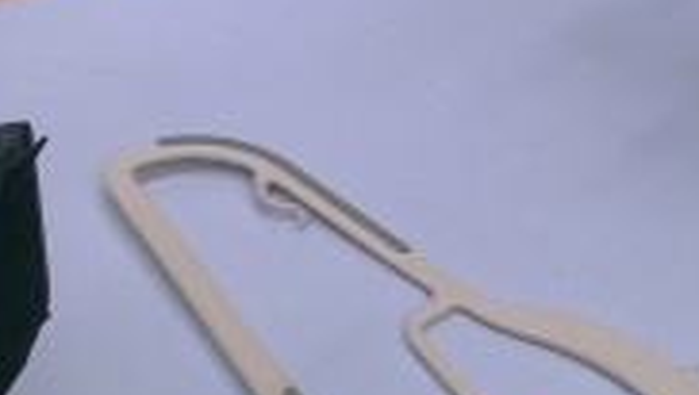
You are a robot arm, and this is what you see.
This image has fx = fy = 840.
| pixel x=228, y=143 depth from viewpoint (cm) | 37 |
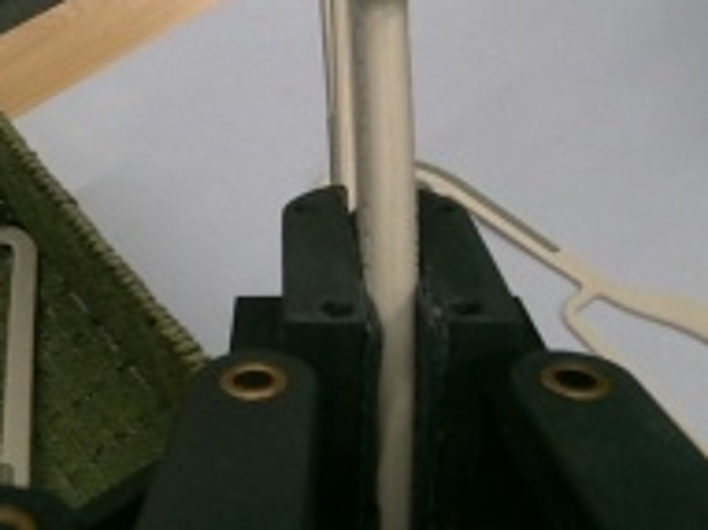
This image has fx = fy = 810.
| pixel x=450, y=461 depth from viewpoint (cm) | 8 |
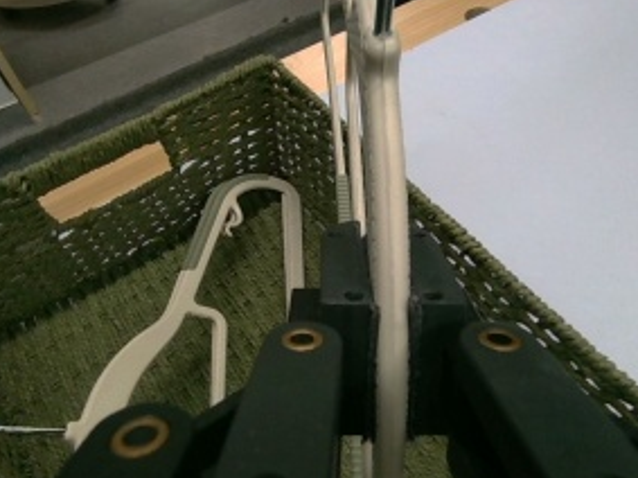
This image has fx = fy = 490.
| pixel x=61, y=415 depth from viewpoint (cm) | 31 |
